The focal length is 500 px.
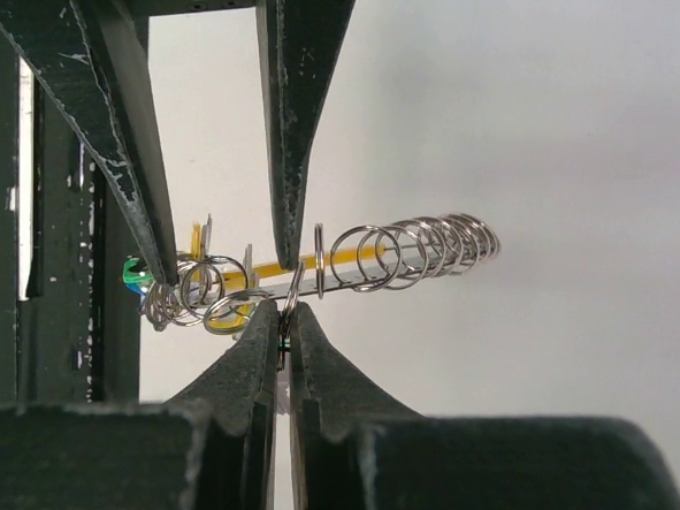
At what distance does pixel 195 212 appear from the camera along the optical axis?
417 mm

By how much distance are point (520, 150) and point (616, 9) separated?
161 millimetres

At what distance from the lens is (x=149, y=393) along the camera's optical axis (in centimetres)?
42.3

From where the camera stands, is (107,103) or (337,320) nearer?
(107,103)

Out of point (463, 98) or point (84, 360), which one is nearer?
point (84, 360)

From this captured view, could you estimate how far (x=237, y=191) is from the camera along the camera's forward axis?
1.388 ft

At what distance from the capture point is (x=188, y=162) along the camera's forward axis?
411 mm

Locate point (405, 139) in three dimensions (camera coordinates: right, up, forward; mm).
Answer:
(58, 104, 454)

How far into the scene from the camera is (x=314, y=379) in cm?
8.8

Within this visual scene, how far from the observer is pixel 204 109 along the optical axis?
410mm

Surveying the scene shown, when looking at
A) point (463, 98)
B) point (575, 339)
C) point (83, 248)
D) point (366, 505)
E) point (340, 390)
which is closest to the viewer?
point (366, 505)

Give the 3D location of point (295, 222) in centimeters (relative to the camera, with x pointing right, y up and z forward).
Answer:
(-1.2, 0.9, 13.3)

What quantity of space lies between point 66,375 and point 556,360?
0.463 metres

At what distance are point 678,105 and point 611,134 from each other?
77mm

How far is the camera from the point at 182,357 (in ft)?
1.398

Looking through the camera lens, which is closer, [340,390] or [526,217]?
[340,390]

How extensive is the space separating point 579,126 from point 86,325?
1.599ft

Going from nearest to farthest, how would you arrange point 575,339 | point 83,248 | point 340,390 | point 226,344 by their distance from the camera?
point 340,390 < point 83,248 < point 226,344 < point 575,339

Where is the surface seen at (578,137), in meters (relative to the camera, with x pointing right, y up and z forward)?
(0.225, 0.112, 0.495)

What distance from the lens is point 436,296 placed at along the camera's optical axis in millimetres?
476

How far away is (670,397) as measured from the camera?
1.813ft

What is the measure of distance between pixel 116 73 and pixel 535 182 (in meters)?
0.453

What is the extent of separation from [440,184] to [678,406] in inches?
14.08
